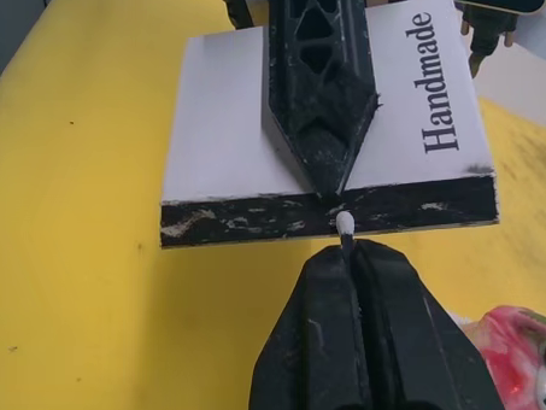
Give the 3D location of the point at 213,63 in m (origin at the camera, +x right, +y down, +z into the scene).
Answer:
(-0.018, -0.043, 0.146)

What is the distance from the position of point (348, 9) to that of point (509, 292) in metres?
0.241

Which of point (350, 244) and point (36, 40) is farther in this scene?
point (36, 40)

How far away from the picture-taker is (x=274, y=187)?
121 millimetres

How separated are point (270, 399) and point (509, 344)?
5.49 inches

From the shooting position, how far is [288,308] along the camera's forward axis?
0.254 ft

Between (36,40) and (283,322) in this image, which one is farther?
(36,40)

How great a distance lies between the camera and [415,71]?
128 millimetres

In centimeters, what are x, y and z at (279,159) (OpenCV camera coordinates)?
(0.2, -1.2, 12.4)

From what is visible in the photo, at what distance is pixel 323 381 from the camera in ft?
0.199

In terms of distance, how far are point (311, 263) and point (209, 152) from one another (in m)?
0.057

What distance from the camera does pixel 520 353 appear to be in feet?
0.536

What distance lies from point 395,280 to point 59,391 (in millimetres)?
134

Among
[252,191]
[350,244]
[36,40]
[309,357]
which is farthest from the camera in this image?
[36,40]

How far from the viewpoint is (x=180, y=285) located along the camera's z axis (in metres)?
0.201

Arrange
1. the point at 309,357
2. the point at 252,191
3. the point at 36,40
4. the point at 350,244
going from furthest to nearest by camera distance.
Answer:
the point at 36,40 → the point at 252,191 → the point at 350,244 → the point at 309,357

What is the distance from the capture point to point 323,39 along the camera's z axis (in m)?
0.128

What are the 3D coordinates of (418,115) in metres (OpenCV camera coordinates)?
(0.038, -0.024, 0.122)

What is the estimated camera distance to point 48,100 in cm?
22.7

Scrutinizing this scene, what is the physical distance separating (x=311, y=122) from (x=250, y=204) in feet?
0.086

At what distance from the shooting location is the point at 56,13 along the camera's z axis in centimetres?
26.2

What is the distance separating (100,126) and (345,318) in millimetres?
195

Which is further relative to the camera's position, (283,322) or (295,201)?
(295,201)
